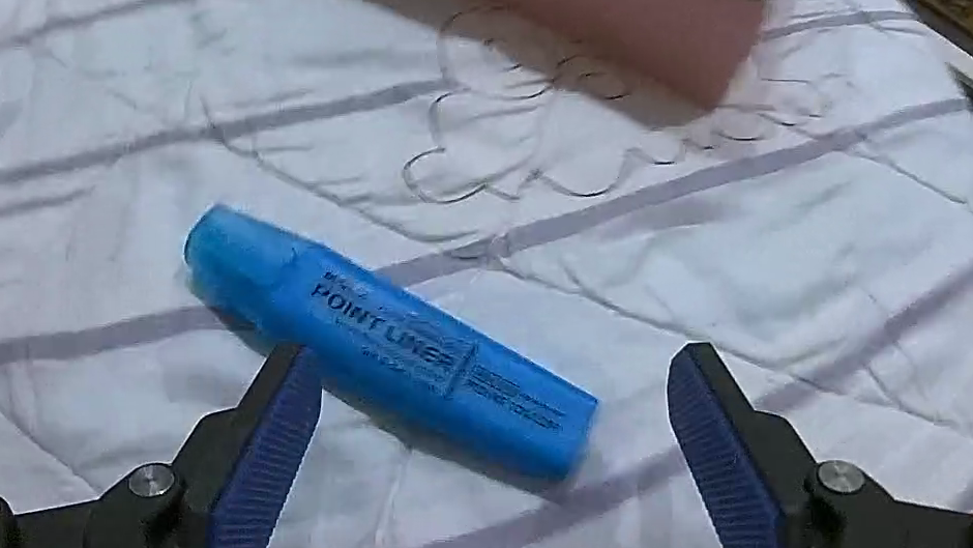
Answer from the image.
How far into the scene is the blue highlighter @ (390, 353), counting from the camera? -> 13cm
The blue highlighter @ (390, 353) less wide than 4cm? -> Yes
